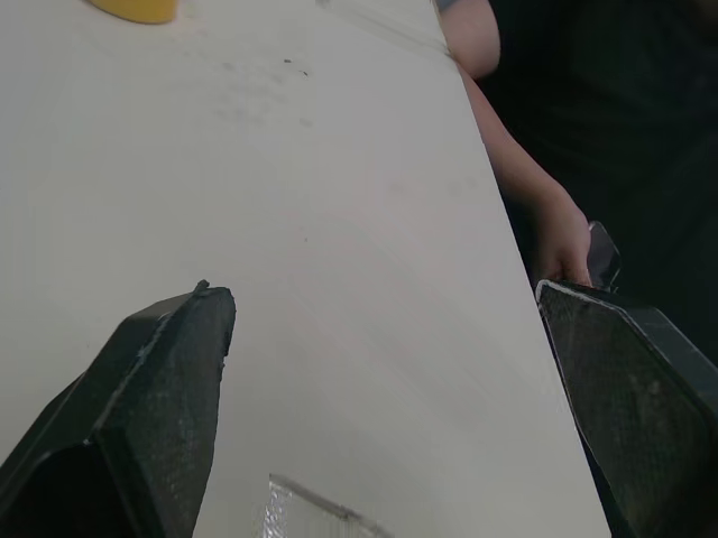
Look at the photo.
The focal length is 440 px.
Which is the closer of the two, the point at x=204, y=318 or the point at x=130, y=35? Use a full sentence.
When the point at x=204, y=318 and the point at x=130, y=35 are compared by distance to the camera, the closer is the point at x=204, y=318.
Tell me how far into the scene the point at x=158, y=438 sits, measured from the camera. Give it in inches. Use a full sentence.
Measured from the camera, the point at x=158, y=438 is 2.4 inches away.
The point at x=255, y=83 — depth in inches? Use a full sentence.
The point at x=255, y=83 sits 8.9 inches from the camera.
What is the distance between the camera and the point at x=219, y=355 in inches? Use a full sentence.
The camera sees the point at x=219, y=355 at a depth of 3.6 inches.
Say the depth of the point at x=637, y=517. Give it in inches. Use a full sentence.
From the lens, the point at x=637, y=517 is about 2.7 inches away.
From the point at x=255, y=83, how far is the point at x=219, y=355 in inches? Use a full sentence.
The segment joining the point at x=255, y=83 and the point at x=219, y=355 has a length of 6.9 inches.
